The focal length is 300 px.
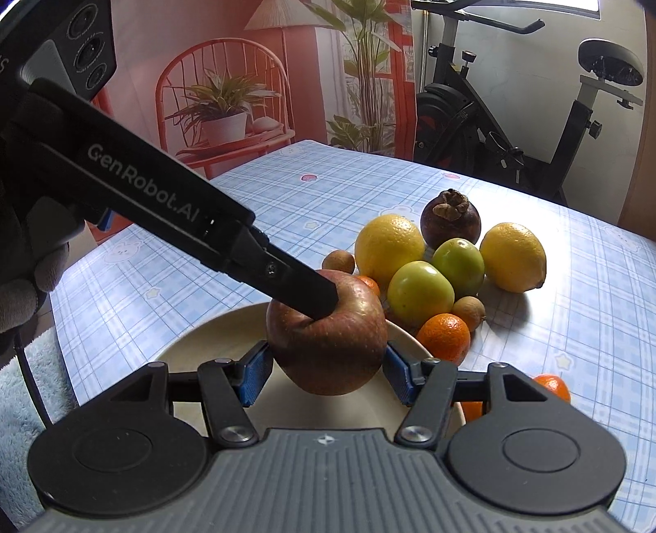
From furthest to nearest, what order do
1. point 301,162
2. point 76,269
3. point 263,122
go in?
point 263,122, point 301,162, point 76,269

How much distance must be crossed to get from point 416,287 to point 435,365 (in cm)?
10.7

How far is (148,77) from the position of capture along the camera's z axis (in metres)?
0.62

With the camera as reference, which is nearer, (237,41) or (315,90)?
(237,41)

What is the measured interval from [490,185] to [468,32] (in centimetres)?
115.6

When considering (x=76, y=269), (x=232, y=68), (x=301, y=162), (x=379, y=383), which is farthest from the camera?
(x=232, y=68)

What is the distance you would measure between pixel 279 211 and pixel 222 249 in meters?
0.31

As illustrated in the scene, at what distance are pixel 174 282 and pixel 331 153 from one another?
0.40m

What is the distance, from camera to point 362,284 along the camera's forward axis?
0.440 feet

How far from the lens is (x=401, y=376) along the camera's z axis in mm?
97

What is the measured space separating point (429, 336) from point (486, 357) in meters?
0.06

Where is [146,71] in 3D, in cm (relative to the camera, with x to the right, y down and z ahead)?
(-50.0, -55.8, 61.1)

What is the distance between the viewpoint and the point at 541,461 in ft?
0.13

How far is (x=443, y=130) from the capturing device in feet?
3.52

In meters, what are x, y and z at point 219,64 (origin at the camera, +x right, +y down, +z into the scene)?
(-0.304, -0.594, 0.701)

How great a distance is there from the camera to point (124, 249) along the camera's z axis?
1.187 ft

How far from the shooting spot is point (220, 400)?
0.07 m

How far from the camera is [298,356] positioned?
0.378 feet

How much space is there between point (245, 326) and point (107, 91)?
0.86 m

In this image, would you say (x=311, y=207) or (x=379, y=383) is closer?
(x=379, y=383)

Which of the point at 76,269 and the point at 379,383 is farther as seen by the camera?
the point at 76,269

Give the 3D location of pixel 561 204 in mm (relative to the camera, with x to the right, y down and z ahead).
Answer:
(775, -215, 764)

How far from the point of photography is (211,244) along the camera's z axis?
0.255 ft
